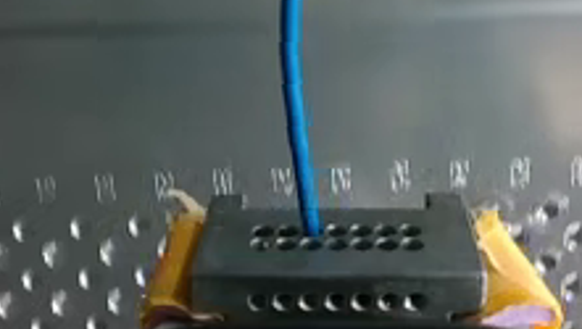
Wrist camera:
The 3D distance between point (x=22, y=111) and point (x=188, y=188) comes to 0.06 m.
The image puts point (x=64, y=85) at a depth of 0.26 m.
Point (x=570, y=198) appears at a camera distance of 0.26 m.
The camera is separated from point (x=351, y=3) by 0.24 m.
